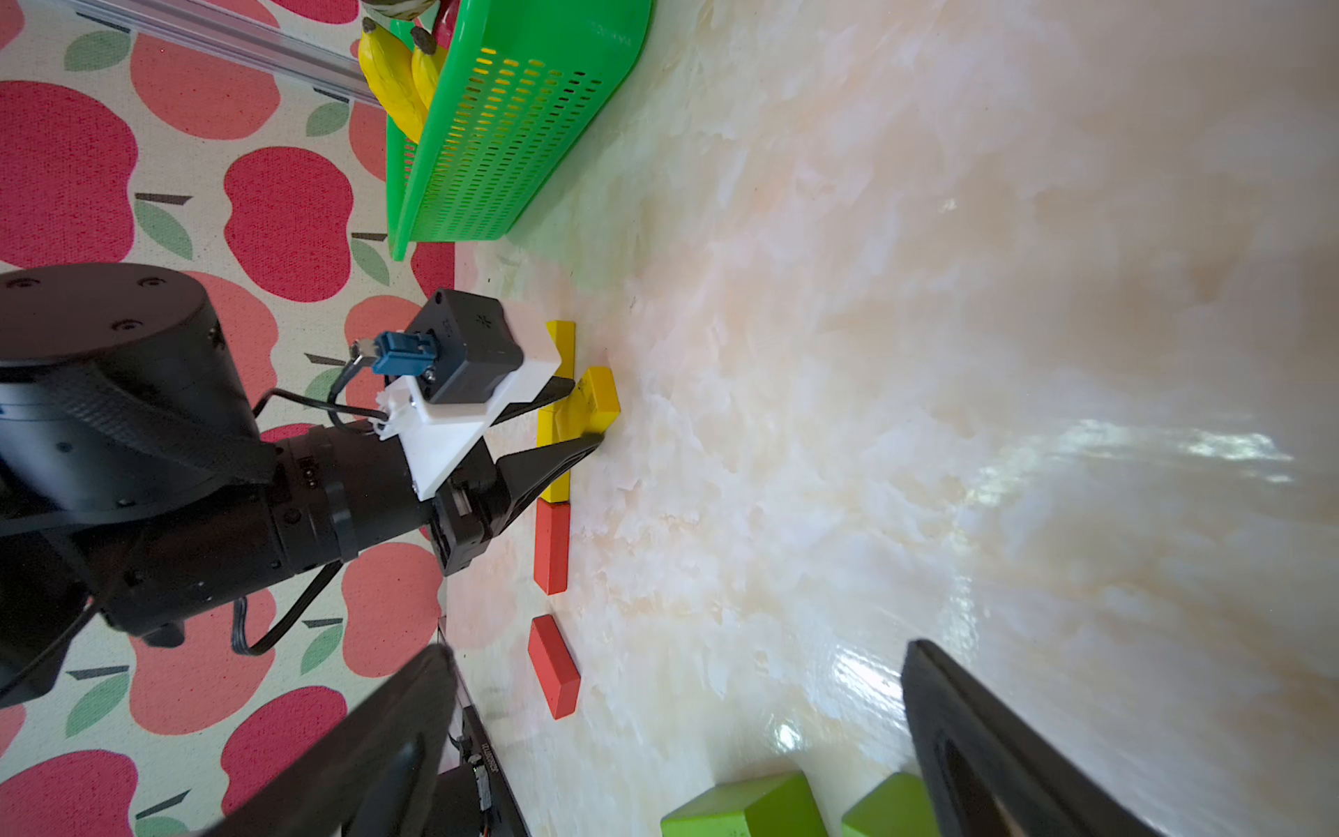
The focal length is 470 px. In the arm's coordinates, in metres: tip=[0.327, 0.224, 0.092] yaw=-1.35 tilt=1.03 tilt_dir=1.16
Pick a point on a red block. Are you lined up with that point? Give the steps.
Red block: pixel (551, 658)
Where the gripper would land if it went straight down: (888, 598)
Error right in the picture ≈ -0.244 m
Error up in the picture ≈ -0.097 m
Picture right, in the arm's axes = (cos(yaw), sin(yaw)) = (cos(-1.35), sin(-1.35)) = (0.219, -0.976)
Picture up, in the arm's axes = (-sin(yaw), cos(yaw)) = (0.976, 0.219)
Move = error right · picture right + error up · picture up = -0.244 · (0.219, -0.976) + (-0.097) · (0.976, 0.219) = (-0.148, 0.217) m
Target = tip + move = (0.327, 0.224) + (-0.148, 0.217) = (0.179, 0.441) m
Distance to move = √((-0.148)² + 0.217²) = 0.263 m
Lined up (within 0.02 m)? 0.263 ≥ 0.02, so no
